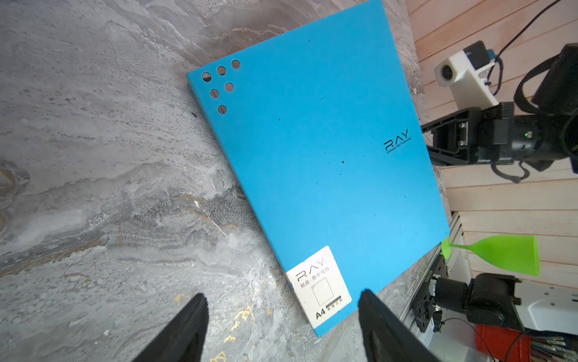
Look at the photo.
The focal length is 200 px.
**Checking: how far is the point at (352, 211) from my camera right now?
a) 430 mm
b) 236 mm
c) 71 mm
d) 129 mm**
b

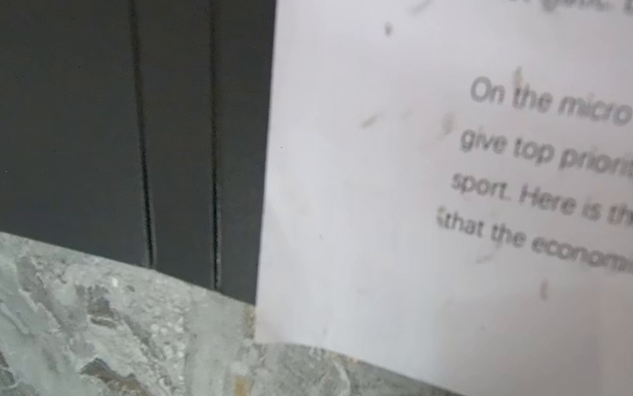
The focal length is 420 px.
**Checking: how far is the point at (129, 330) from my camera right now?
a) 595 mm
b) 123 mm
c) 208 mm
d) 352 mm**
b

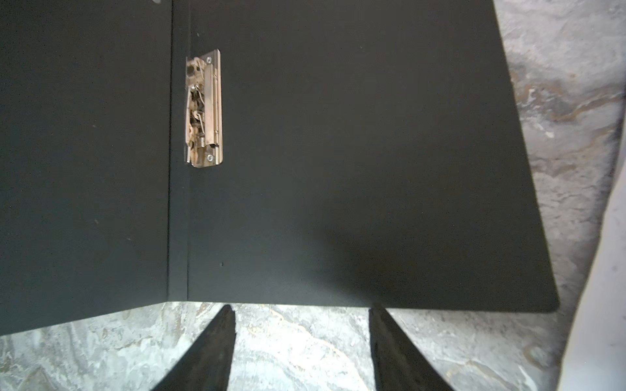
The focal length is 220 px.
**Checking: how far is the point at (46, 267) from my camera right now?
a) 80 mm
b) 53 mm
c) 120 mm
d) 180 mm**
c

